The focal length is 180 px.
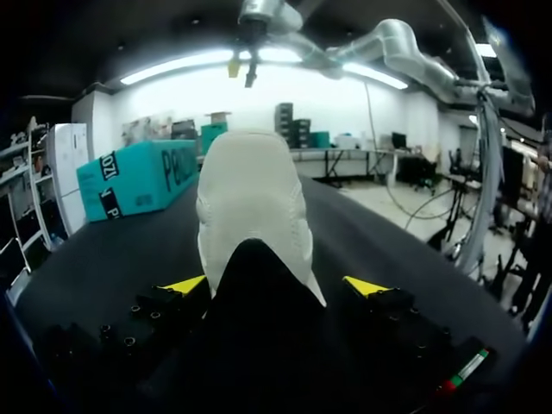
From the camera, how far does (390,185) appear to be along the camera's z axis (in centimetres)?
322.5

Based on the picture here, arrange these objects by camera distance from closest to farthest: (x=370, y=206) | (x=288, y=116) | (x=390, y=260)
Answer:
(x=390, y=260) < (x=370, y=206) < (x=288, y=116)

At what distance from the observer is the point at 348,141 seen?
2.874 meters

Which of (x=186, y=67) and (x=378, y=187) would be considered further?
(x=378, y=187)

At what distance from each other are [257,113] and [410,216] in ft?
9.319

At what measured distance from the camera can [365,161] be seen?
359.6cm

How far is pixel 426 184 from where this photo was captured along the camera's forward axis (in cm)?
289.8

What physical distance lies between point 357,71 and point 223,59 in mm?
2587

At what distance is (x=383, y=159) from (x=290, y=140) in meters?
2.254

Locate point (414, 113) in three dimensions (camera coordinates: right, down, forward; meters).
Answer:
(3.565, -2.535, 3.177)

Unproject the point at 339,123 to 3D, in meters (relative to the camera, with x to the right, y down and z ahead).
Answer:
(1.200, -1.673, 3.045)

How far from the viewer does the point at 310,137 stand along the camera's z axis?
2746 millimetres

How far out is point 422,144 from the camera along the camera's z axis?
10.671 feet

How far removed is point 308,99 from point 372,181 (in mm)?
2200

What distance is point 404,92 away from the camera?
121.38 inches

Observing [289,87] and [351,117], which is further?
[351,117]

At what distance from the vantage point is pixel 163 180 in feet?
1.185

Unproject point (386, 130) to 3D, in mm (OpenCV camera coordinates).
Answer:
(2522, -1847, 3313)

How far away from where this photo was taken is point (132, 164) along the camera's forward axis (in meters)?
0.293

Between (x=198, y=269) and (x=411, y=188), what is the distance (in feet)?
14.023

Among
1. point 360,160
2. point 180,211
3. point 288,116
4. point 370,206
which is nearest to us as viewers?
point 180,211

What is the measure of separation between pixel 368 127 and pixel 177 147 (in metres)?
3.873
